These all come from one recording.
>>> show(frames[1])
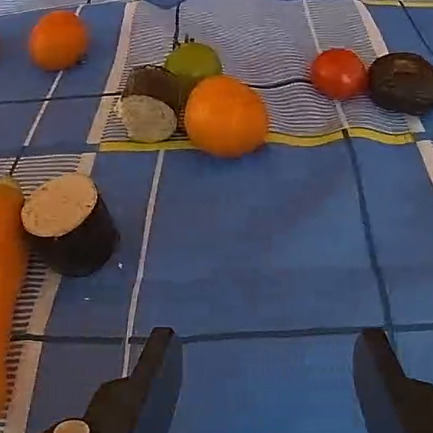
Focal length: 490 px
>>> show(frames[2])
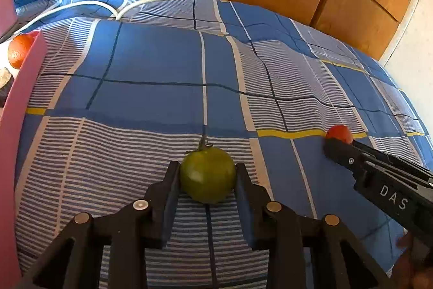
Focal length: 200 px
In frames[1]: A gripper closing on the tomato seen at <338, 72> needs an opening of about 0.03 meters.
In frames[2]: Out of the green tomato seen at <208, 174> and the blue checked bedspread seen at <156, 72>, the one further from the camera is the blue checked bedspread.
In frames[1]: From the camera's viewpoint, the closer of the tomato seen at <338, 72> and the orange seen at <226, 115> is the orange.
